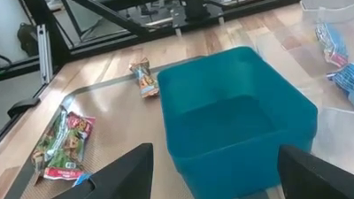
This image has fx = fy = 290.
- lateral move to align with the teal tray at (234, 121) (mm; use signs: + is right): 46
- forward reach from the fingertips to the teal tray at (234, 121) (mm): 232
